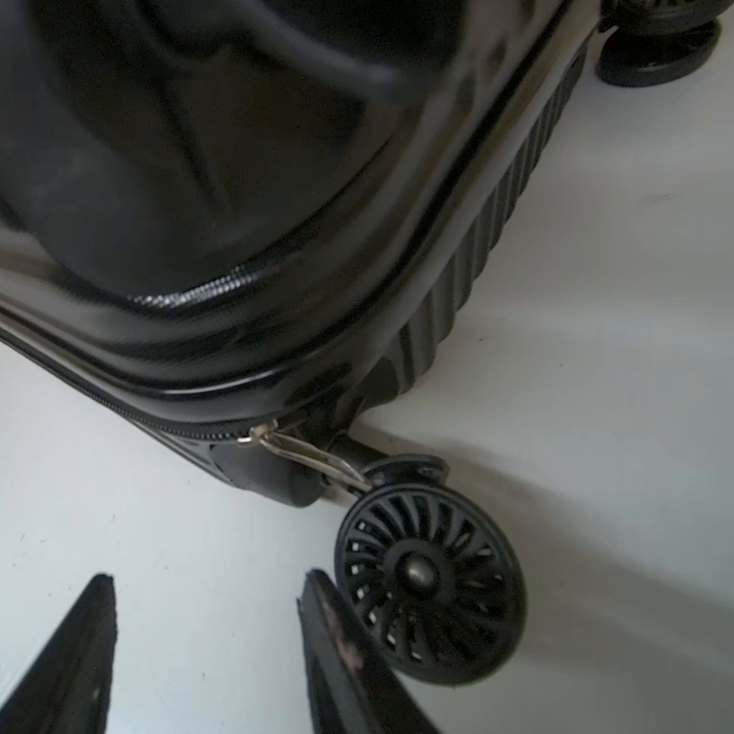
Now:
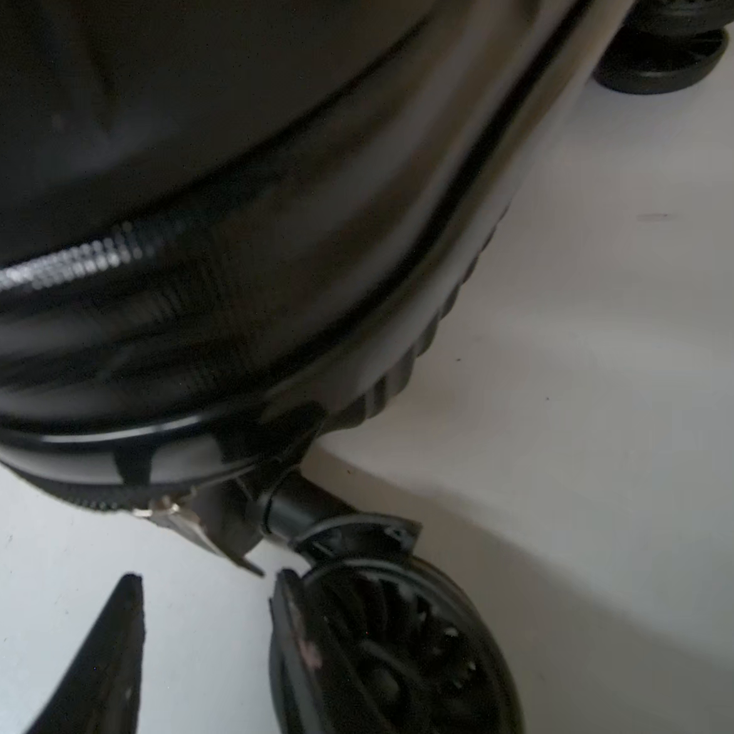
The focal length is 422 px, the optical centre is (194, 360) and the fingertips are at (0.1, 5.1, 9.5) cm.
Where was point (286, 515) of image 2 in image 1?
[340, 463]
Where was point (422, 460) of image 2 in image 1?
[454, 426]
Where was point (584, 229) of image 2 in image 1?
[593, 220]
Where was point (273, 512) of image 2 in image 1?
[330, 462]
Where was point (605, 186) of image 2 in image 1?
[611, 178]
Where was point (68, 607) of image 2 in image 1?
[167, 564]
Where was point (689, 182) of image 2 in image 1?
[689, 164]
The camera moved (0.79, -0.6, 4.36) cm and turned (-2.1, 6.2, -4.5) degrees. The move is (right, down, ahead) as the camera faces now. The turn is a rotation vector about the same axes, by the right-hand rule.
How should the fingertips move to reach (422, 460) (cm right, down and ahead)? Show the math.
Match in image 1: (454, 426)
Lens distortion: small
Without the rotation = (454, 426) rotated by (2.1, -6.2, 4.5) degrees = (389, 424)
Disparity in y = 424 - 460 = -36 px
Pixels from centre = 424 - 360 = 64 px
Depth = (focal length · move down - pixels from centre · move ahead) / disparity = (422 · (-0.6) - 64 · 4.36) / (-36) = (-253.2 - 279.04) / (-36) = -532.24 / (-36) = 14.8 cm
Right of the camera ≈ 8.0 cm
Down from the camera ≈ 3.3 cm
Offset = (right, down, depth) - fingertips = (8.0, 3.3, 14.8) - (0.1, 5.1, 9.5) = (7.9, -1.8, 5.3) cm
Would the fingertips close on that exact spot? no
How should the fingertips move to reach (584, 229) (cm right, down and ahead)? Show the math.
Match in image 1: (593, 220)
Lens distortion: small
Without the rotation = (593, 220) rotated by (2.1, -6.2, 4.5) degrees = (527, 244)
Disparity in x = 527 - 584 = -57 px
Pixels from centre = 527 - 194 = 333 px
Depth = (focal length · move right - pixels from centre · move ahead) / disparity = (422 · 0.79 - 333 · 4.36) / (-57) = (333.38 - 1451.88) / (-57) = -1118.5 / (-57) = 19.6 cm
Right of the camera ≈ 18.2 cm
Down from the camera ≈ -5.7 cm
Offset = (right, down, depth) - fingertips = (18.2, -5.7, 19.6) - (0.1, 5.1, 9.5) = (18.1, -10.8, 10.1) cm
Would the fingertips close on that exact spot? no
